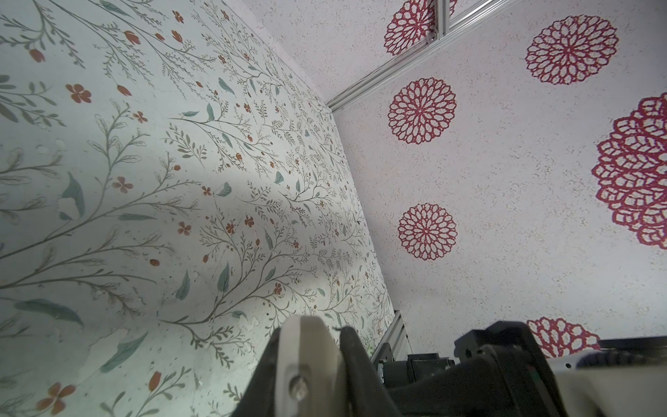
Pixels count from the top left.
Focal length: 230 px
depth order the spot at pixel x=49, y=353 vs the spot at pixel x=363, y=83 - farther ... The spot at pixel x=363, y=83.
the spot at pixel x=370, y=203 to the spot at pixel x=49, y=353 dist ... 0.80 metres.
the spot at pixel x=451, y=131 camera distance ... 0.73 metres.
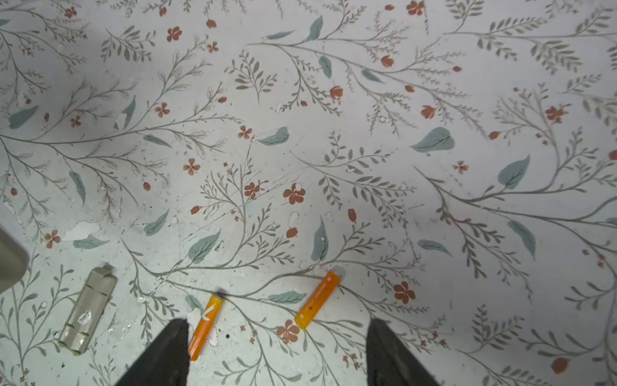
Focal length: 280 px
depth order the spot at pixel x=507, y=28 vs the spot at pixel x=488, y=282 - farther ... The spot at pixel x=507, y=28.
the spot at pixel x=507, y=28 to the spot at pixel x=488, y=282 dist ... 0.21 metres.
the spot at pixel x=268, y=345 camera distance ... 0.21 metres.
